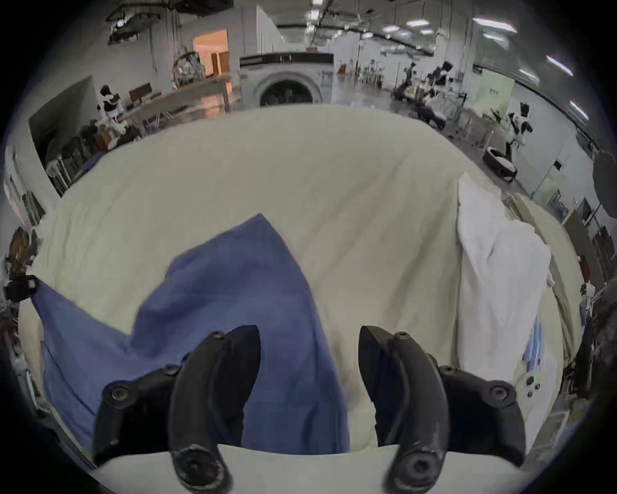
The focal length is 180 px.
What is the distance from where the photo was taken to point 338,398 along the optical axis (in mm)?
108

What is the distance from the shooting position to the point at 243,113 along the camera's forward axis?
20.00 inches

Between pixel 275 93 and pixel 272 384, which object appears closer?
pixel 272 384

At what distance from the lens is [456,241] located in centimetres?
20.4

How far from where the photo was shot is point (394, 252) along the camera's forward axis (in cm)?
19.4

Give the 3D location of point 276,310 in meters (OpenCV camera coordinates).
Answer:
(-0.028, 0.056, 0.154)

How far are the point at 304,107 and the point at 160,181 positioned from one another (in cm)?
51.9

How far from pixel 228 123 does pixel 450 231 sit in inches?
24.00

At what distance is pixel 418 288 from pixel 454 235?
120mm

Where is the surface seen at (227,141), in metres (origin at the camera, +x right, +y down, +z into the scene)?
(-0.189, -0.247, 0.355)

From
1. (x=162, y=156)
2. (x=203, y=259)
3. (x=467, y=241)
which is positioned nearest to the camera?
(x=203, y=259)

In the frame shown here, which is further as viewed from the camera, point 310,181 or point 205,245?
point 310,181

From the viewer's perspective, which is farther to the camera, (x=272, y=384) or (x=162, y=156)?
(x=162, y=156)

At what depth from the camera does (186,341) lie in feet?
0.431

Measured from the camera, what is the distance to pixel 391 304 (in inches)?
6.34

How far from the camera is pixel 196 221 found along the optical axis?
21.8 cm

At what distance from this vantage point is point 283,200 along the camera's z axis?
237 mm

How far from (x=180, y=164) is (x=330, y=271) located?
38.6 cm

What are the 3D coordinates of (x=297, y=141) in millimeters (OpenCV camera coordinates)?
(-23, -222, 343)

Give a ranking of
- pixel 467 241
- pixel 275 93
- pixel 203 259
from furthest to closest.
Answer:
pixel 275 93
pixel 467 241
pixel 203 259

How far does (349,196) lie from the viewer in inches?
9.63

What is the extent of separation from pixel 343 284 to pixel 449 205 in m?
0.246

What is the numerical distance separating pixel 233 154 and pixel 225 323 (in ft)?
1.025
